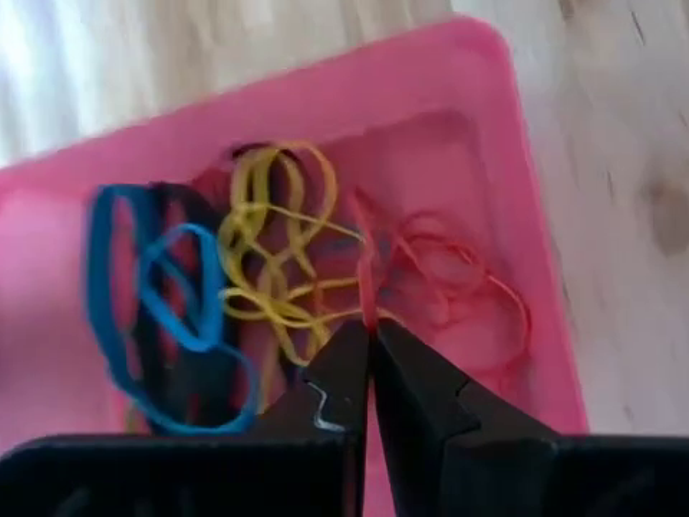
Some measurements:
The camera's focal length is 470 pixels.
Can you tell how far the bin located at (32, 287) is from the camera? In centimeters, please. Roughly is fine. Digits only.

25

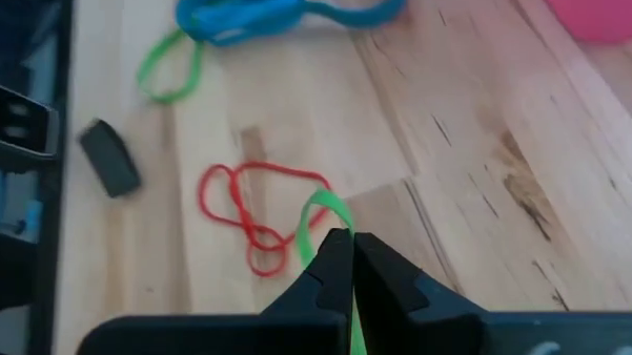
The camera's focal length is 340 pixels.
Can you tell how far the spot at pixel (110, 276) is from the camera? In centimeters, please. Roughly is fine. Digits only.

20

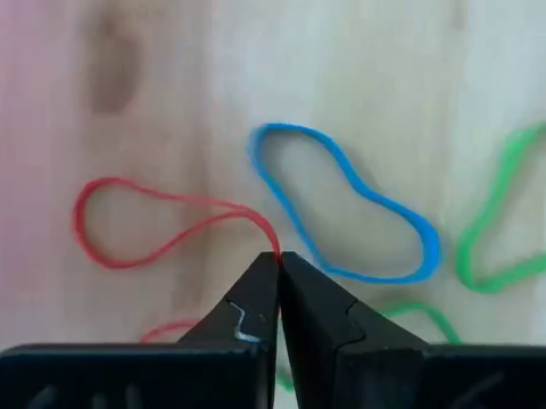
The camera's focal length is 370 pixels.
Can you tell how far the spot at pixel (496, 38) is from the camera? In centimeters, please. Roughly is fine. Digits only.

13

